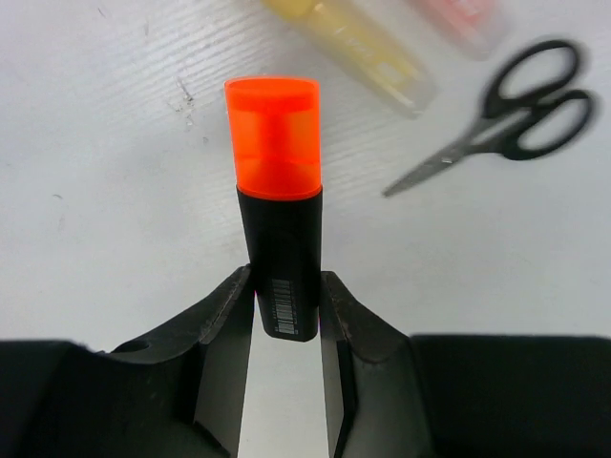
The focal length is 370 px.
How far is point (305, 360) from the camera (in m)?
0.280
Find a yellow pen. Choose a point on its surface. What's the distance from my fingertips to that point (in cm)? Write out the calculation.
Where the fingertips would meet: pixel (288, 277), depth ≈ 14.9 cm
Yellow pen: pixel (355, 44), depth ≈ 17.3 cm
Forward = object depth − fingertip depth = 17.3 − 14.9 = 2.4 cm
Right of the fingertips ≈ 3.1 cm
Down from the fingertips ≈ -10.6 cm
Straight-line distance = √(forward² + right² + down²) = √(2.4² + 3.1² + (-10.6)²) = 11.3 cm
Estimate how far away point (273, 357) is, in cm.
27.7
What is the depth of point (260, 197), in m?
0.116
